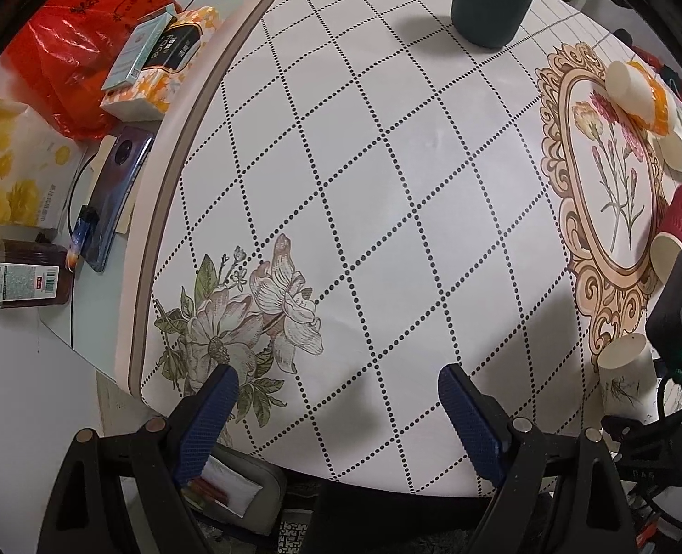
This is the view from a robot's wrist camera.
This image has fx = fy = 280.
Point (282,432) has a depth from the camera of 7.7 inches.
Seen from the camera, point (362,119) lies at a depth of 7.7 inches.
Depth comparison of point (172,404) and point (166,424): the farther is point (172,404).
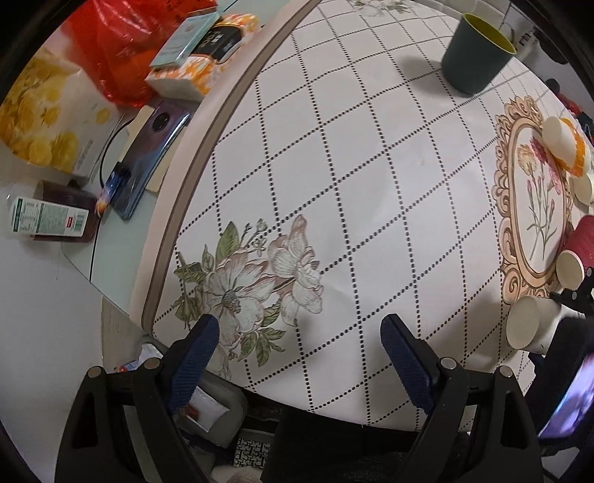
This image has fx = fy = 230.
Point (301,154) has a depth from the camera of 8.1 inches.
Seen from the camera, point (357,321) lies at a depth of 7.8 inches.
